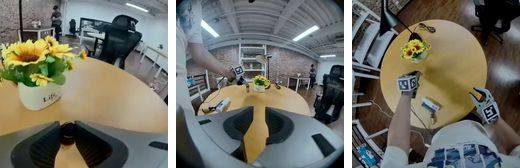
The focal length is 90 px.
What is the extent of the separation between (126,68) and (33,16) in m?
3.748

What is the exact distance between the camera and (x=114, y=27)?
81.8cm

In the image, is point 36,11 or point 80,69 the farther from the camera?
point 36,11

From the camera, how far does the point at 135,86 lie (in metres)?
0.429

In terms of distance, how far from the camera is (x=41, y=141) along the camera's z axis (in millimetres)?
68

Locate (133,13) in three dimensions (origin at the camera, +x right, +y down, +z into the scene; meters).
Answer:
(3.104, -3.917, 3.894)

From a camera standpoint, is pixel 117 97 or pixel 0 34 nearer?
pixel 117 97

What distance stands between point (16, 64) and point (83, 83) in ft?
0.897

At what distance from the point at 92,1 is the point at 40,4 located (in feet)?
9.925

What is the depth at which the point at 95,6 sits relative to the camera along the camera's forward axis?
393.6 cm

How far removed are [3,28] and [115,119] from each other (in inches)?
107.17

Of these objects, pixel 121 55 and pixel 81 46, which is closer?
pixel 121 55

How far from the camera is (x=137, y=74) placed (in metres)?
2.552

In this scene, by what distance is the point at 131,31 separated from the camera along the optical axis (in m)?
0.821

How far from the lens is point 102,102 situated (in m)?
0.299

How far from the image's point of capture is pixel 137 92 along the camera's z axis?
395 millimetres

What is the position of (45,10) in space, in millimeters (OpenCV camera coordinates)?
(-1594, -3360, 2834)

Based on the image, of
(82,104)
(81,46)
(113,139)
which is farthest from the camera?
(81,46)

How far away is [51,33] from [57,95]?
3.793 meters

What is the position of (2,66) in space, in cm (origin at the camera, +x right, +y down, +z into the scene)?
(-41.5, -8.3, 31.8)

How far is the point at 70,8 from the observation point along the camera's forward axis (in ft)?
13.286

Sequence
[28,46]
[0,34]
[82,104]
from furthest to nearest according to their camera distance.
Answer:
[0,34] → [82,104] → [28,46]

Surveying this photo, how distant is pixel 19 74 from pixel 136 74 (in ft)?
9.862
